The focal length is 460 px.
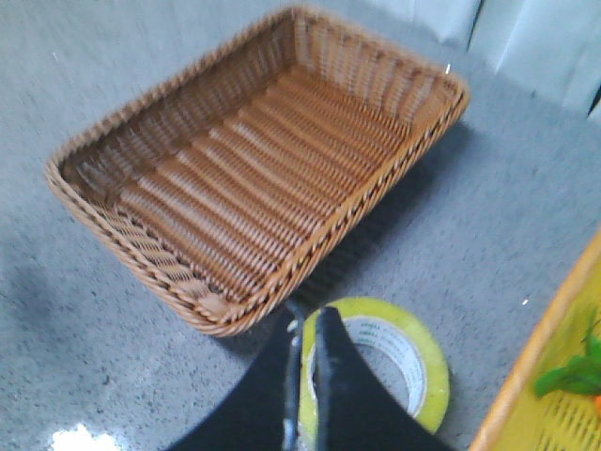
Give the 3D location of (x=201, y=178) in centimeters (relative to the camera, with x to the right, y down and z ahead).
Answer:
(-10.1, -3.6, 45.0)

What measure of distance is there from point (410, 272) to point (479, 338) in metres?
0.075

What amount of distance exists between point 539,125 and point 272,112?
11.56 inches

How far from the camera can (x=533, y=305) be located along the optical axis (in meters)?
0.388

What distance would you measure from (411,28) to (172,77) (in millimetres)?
335

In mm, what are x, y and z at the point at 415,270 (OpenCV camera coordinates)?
(99, 48, 408)

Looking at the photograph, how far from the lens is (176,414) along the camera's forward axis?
33.9 cm

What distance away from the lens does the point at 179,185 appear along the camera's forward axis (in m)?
0.445

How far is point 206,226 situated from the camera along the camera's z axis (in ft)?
1.366

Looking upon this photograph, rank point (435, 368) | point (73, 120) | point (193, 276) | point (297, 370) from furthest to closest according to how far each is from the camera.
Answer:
point (73, 120) > point (193, 276) > point (435, 368) > point (297, 370)

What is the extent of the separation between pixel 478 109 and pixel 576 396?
31.5 centimetres

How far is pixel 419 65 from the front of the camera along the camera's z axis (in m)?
0.460

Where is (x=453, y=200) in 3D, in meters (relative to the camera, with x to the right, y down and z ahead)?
(0.146, -0.015, 0.453)

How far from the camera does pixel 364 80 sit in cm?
50.5

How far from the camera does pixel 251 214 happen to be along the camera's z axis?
425 millimetres

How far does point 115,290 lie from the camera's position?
15.54 inches

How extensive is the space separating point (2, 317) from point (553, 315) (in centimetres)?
42.3

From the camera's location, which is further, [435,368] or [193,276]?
[193,276]

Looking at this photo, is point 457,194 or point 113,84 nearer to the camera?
point 457,194

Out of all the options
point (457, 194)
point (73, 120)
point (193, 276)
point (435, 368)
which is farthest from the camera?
point (73, 120)

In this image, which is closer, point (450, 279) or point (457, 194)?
point (450, 279)

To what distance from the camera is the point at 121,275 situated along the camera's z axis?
40.3 cm

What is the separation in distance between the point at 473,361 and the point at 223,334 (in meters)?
0.198
